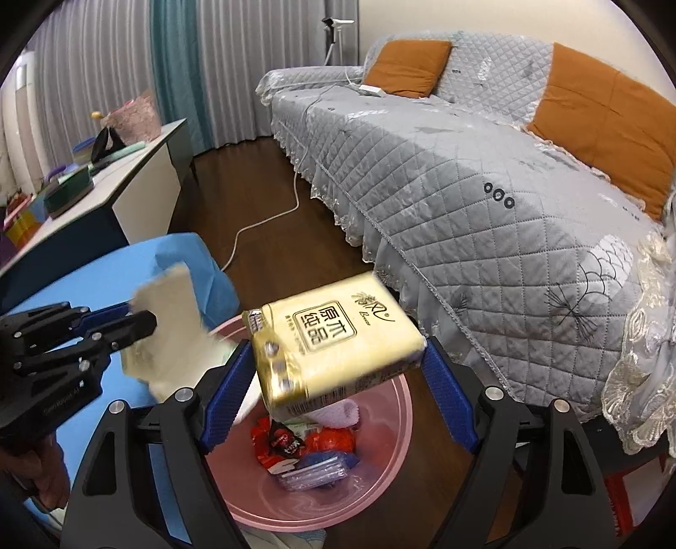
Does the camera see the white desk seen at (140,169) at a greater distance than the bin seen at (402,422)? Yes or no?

yes

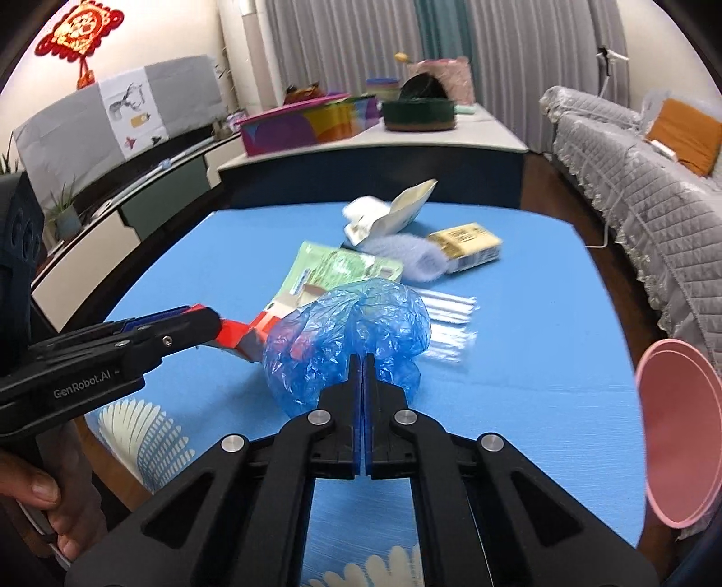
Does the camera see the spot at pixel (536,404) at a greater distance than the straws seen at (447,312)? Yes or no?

no

